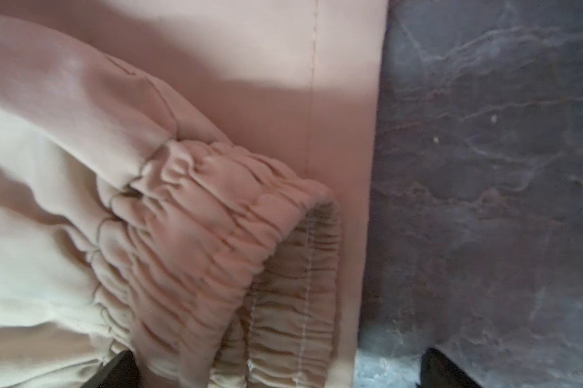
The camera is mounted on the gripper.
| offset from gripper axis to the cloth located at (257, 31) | Left: 4 mm, up: 92 mm. |
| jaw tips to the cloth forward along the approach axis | 47 mm. |
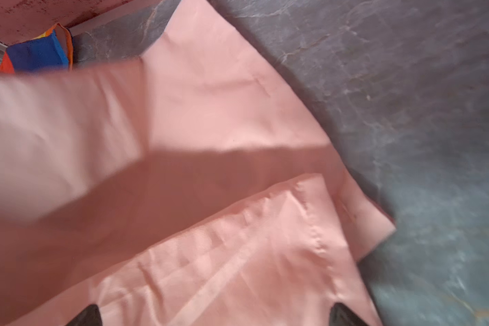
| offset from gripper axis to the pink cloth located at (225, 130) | Right: 17 mm, up: 30 mm. |
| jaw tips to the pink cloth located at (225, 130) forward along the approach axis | 167 mm. |
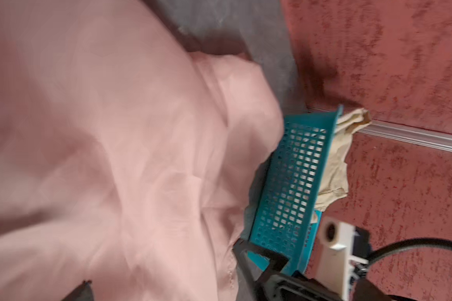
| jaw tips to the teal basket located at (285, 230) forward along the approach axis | 301 mm. |
